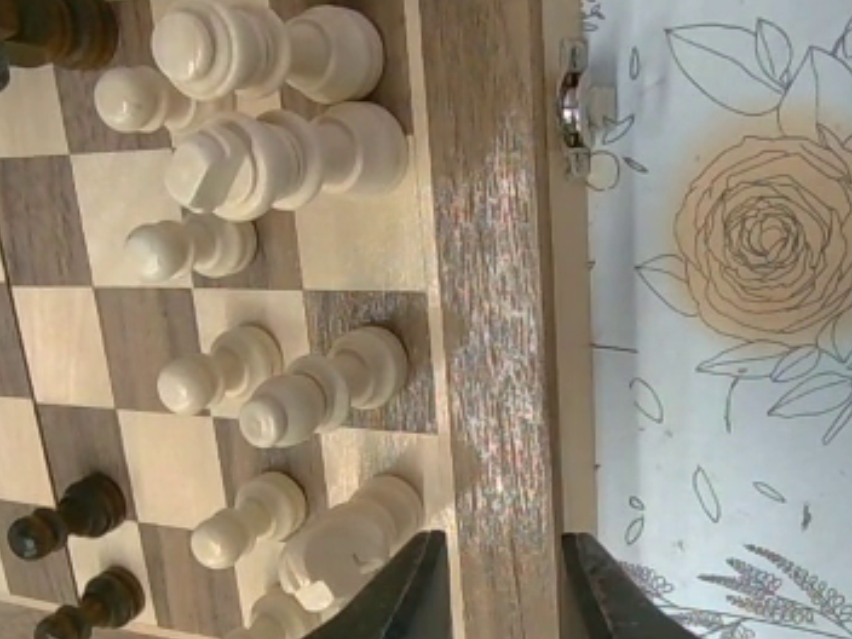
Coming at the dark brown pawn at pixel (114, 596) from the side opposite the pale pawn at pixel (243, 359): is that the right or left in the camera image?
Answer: left
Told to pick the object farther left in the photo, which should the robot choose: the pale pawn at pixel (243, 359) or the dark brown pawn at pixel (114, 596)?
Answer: the dark brown pawn
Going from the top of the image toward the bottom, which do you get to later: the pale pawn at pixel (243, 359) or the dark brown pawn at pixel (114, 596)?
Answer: the dark brown pawn
